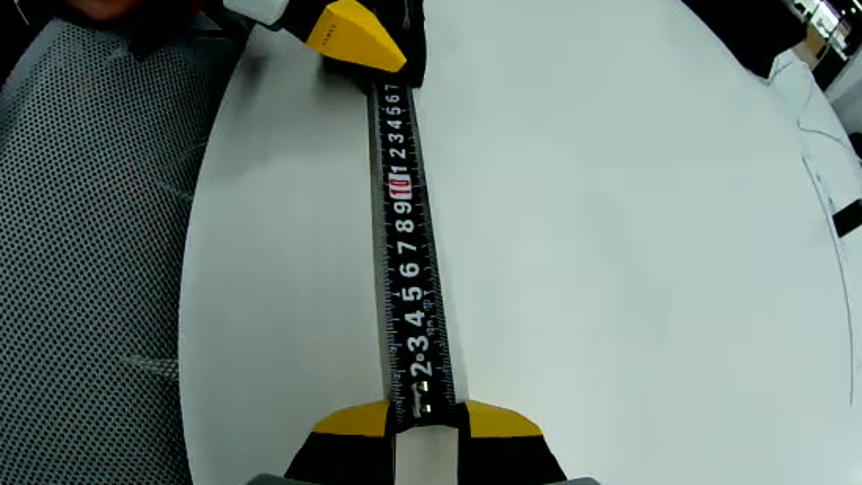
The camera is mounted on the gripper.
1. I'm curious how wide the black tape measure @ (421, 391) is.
approx. 0.9 in
